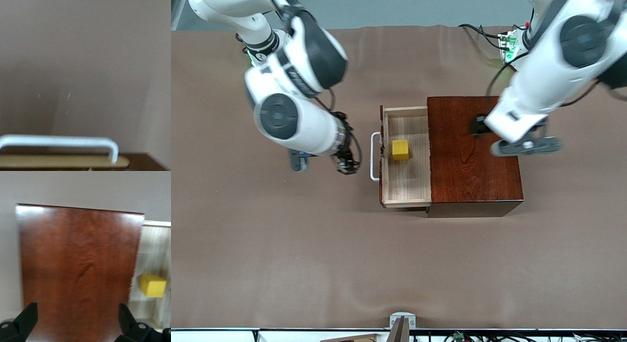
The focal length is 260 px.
**Under 33 centimetres from the camera, the surface at (113, 27)? Answer yes or no.**
No

**Give an estimate of the distance between the surface at (114, 63) and the surface at (90, 119). No need to be exact. Spell it out.**
Eleven centimetres

**What's the distance from my viewpoint to the surface at (144, 35)? No need to be exact. Spell it out.**
Forty-eight centimetres

**What is the distance between the camera and the surface at (129, 80)? No need to be exact. Spell it out.**
Forty-nine centimetres

**I'm wondering how far the surface at (52, 129) is from the surface at (129, 80). No need to be exact. Spell it out.**
Seventeen centimetres

**i need the depth for the surface at (52, 129)
No need to be exact. Spell it out.**
Forty-seven centimetres

**From this vantage point, how far off is the surface at (114, 63)? No need to be exact. Spell it out.**
Forty-seven centimetres

**What's the depth to the surface at (95, 12)? No need to be exact. Spell it out.**
Forty-four centimetres

